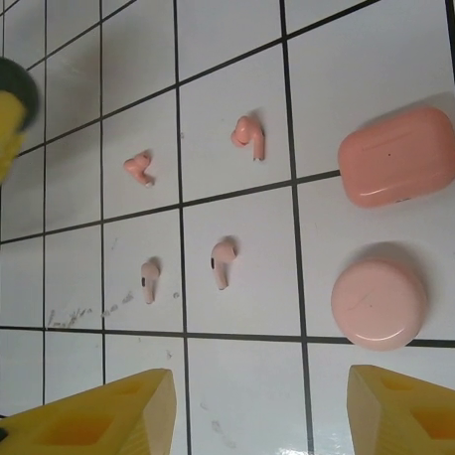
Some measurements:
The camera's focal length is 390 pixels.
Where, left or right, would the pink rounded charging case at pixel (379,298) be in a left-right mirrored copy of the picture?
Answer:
left
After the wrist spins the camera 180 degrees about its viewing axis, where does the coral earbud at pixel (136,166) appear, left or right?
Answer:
right
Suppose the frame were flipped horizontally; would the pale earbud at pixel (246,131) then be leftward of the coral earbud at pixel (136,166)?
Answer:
yes
